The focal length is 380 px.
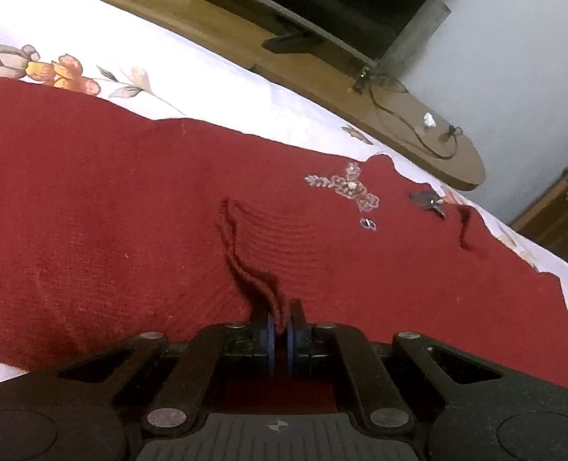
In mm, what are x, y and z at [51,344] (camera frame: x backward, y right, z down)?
(-93, -67, 34)

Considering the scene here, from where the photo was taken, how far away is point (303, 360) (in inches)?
4.02

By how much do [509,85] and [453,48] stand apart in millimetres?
244

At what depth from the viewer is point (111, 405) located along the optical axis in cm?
6.1

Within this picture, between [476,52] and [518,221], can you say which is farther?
[518,221]

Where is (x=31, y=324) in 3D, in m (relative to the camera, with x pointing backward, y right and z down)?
(-0.091, -0.072, 0.028)

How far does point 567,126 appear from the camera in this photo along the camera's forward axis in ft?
3.468

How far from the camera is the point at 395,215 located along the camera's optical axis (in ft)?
0.828

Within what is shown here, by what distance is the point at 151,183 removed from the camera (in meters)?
0.148

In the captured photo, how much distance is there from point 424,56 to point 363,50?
35.4cm

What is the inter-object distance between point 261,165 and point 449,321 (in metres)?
0.141

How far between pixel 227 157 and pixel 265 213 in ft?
0.117

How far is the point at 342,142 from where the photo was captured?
284 millimetres

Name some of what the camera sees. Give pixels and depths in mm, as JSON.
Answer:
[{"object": "dark red knit garment", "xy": [75, 212], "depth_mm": 121}, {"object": "beaded flower decoration", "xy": [347, 191], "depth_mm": 235}, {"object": "wooden stand", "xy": [202, 14], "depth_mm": 564}]

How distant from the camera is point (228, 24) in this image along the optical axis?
58.7 cm

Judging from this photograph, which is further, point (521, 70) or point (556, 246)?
point (556, 246)

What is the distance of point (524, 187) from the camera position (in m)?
1.260

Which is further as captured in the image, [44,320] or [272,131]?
[272,131]
